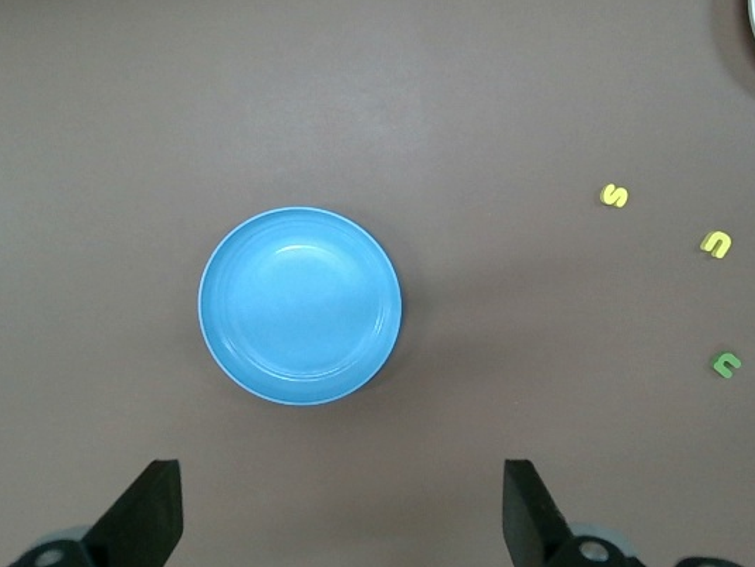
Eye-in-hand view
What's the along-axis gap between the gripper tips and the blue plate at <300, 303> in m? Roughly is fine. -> 0.39 meters
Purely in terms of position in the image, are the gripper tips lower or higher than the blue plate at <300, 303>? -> lower
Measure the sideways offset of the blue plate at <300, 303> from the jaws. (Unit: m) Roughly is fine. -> left 0.07 meters
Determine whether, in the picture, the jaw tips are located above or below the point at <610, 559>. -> above
